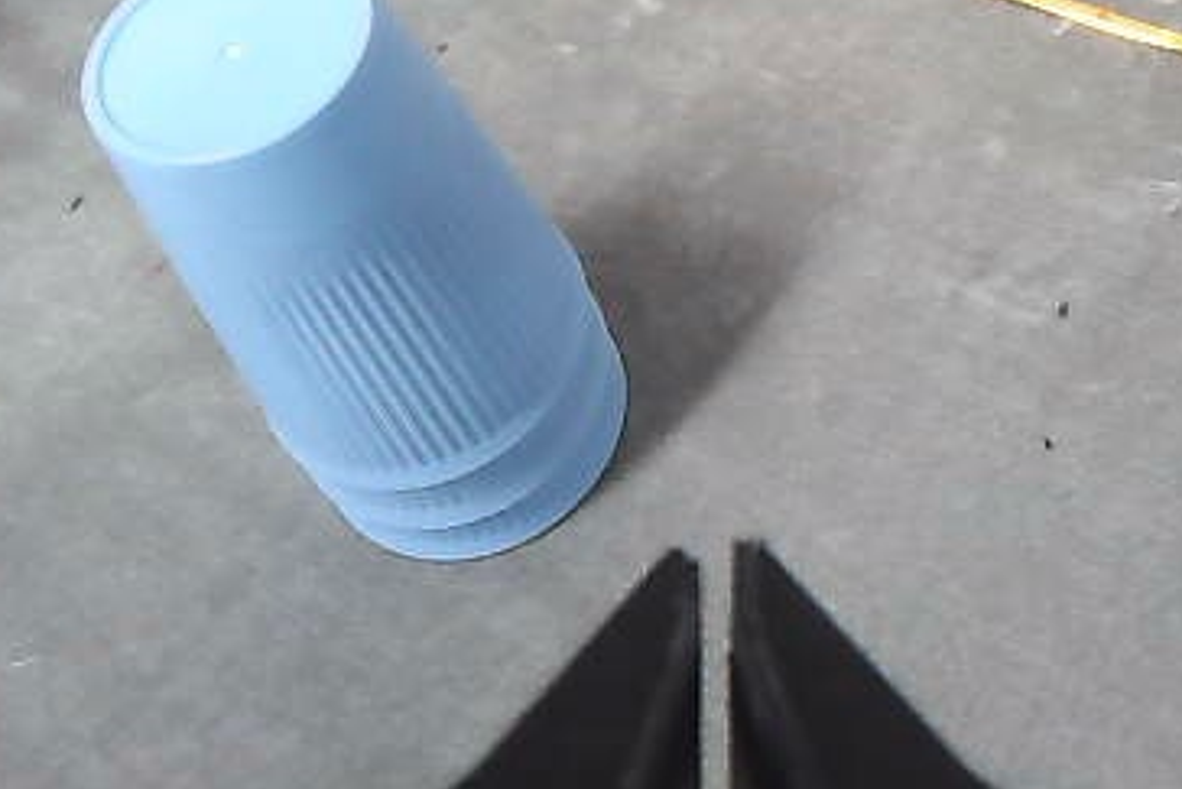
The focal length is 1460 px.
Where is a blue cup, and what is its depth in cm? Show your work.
Position in the image: (368, 258)
Edge pixels: (218, 333), (503, 158)
Size in the image = √((503 − 218)² + (333 − 158)²) = 334 px
Real size ≈ 6.9 cm
Distance = focal length × real size ÷ size in the image = 1460 × 6.9 ÷ 334 = 30.2 cm
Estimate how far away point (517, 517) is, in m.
0.360
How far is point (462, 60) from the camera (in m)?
0.467
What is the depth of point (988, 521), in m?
0.352
